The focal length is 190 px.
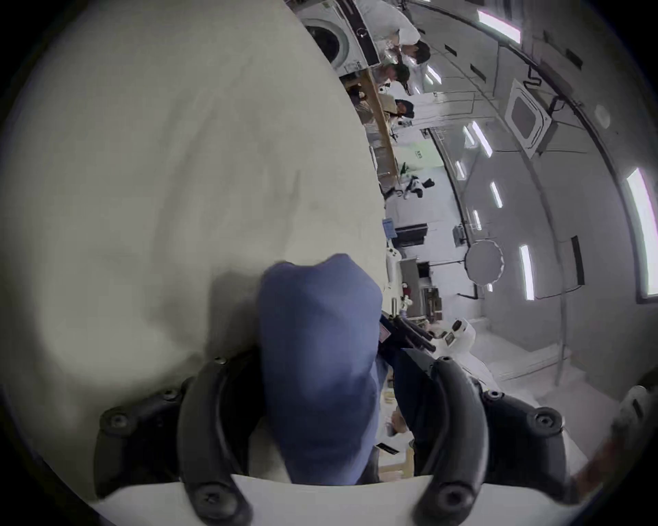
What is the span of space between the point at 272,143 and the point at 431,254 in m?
6.315

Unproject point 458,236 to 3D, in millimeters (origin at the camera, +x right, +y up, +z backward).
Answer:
(3832, 801, -4983)

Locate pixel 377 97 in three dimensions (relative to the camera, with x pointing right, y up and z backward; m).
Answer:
(0.379, 1.301, -1.136)

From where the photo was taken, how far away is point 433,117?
187.97 inches

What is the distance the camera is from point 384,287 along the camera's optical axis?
54.2 cm

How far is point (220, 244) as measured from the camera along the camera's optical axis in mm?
82

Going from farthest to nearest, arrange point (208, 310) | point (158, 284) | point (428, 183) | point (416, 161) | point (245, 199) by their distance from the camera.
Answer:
point (416, 161), point (428, 183), point (245, 199), point (208, 310), point (158, 284)

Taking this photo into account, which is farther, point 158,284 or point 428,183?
point 428,183

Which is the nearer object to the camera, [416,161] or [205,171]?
[205,171]

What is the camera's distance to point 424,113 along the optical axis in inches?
185.66

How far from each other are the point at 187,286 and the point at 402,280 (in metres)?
3.822

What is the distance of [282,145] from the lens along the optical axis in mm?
141

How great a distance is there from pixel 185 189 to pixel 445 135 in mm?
8779

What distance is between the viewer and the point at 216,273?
7.8cm

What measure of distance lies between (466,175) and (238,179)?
7.979m

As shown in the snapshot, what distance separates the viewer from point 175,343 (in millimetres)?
54

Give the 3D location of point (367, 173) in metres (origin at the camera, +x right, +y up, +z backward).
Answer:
(0.131, 0.313, -0.621)

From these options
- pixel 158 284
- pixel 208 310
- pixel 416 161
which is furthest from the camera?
pixel 416 161

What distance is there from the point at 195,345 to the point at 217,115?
0.387 ft

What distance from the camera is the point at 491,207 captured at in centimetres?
479.0

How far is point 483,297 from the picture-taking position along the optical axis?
482.4 cm

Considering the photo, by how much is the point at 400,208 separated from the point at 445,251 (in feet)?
6.935
